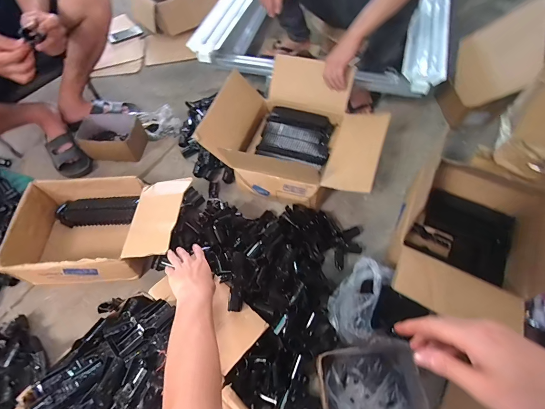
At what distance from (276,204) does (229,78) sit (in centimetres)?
42.0

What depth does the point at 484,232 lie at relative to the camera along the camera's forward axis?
2.804 feet

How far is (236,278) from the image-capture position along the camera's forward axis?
0.658 meters

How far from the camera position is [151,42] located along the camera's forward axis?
146.1 centimetres

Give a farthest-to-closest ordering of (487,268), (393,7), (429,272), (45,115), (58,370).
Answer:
(45,115) > (393,7) > (487,268) > (429,272) > (58,370)

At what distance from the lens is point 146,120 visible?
118.0 cm

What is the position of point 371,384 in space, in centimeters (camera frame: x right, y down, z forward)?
(23.1, 42.1, 67.8)

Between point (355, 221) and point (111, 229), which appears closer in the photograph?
point (355, 221)

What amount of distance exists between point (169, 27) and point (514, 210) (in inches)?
60.92

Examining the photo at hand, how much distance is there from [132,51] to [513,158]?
61.14 inches

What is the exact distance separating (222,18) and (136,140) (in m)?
0.550

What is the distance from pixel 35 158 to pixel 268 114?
0.873 metres

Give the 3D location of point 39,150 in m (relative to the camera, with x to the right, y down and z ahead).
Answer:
(-0.850, -0.193, 1.101)

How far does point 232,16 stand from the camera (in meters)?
1.157

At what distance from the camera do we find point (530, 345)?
277mm

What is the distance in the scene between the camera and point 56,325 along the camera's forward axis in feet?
2.544

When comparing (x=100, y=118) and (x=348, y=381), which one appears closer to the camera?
(x=348, y=381)

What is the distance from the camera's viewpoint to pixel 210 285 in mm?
536

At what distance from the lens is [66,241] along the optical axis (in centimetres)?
94.3

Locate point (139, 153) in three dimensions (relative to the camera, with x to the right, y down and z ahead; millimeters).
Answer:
(-480, -179, 1089)

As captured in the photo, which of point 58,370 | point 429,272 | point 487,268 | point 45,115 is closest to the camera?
point 58,370

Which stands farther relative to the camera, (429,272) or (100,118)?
(100,118)

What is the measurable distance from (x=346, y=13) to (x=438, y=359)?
127.5 cm
